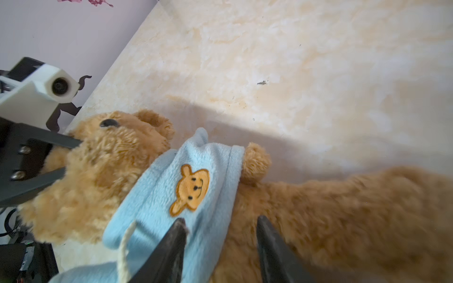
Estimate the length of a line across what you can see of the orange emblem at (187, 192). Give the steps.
Real size ≈ 2.2 cm
Edge pixels: (176, 189), (204, 197)
Apparent size = √((204 - 176)² + (197 - 189)²) = 29 px
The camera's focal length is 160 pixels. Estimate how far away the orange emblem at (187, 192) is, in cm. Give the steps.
Distance from the camera = focal length × real size / apparent size = 160 × 2.2 / 29 = 12.1 cm
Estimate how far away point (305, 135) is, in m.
0.186
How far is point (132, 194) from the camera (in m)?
0.118
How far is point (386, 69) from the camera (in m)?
0.177
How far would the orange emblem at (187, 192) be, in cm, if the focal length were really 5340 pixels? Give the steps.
Distance from the camera = focal length × real size / apparent size = 5340 × 2.2 / 29 = 405.1 cm
